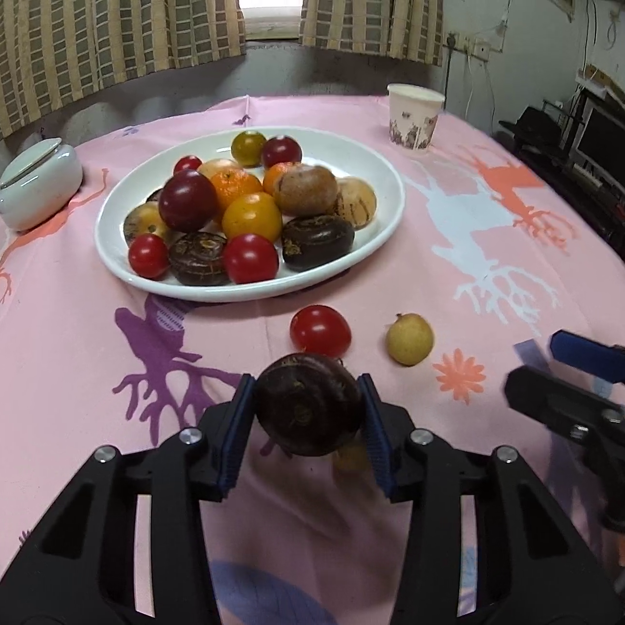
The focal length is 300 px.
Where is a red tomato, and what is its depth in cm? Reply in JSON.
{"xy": [319, 328], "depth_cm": 14.4}
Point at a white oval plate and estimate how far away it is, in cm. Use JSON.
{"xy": [346, 157], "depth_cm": 27.0}
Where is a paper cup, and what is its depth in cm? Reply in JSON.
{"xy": [415, 107], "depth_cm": 26.6}
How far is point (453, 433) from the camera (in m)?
0.13
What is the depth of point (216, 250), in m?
0.17
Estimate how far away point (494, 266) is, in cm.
20.1
